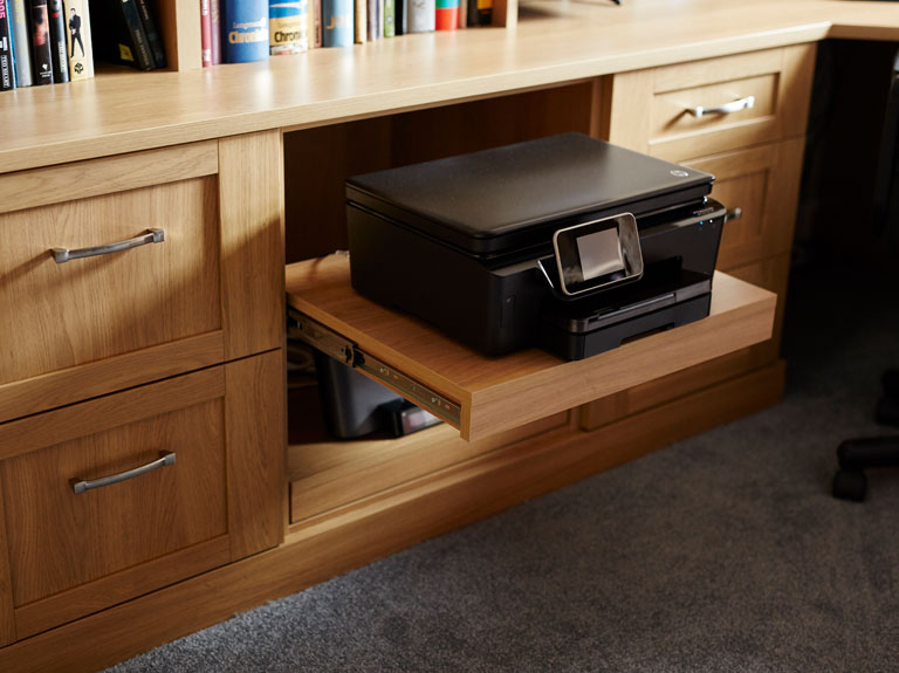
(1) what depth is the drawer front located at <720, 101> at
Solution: From the lens, the drawer front located at <720, 101> is about 2.92 metres away.
